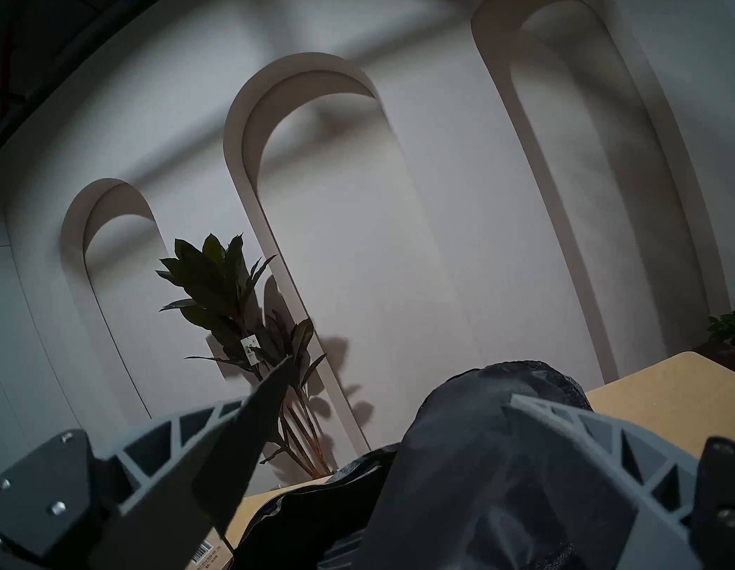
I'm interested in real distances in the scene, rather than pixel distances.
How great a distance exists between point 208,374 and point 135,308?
615 mm

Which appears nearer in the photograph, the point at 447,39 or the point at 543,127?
the point at 447,39

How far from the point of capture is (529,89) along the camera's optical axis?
1.583 metres

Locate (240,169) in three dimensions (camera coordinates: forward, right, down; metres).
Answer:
(1.777, -0.660, -0.597)

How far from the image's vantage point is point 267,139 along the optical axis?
1.811 metres

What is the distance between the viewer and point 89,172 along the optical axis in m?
1.772

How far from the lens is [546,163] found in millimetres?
1605

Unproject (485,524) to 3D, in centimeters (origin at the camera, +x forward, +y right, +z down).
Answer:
(16.4, 6.2, 12.9)

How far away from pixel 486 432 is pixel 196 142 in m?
1.882

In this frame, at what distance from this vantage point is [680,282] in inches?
60.42

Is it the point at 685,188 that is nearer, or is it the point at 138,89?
the point at 685,188

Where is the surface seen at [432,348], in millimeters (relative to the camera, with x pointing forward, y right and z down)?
(1786, 342, 336)

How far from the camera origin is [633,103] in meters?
1.491

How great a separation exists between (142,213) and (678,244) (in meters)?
2.986

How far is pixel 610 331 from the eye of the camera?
5.334 feet

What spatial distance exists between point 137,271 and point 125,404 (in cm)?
81.2

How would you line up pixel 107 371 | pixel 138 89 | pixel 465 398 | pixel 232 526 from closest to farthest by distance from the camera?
1. pixel 465 398
2. pixel 232 526
3. pixel 138 89
4. pixel 107 371

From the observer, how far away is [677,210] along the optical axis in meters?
1.502

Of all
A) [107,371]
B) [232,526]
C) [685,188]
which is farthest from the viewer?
[107,371]

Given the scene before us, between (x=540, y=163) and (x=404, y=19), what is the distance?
94.3 centimetres

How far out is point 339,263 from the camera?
1818 millimetres

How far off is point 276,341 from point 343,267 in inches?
19.99

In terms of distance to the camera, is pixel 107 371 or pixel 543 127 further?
pixel 107 371
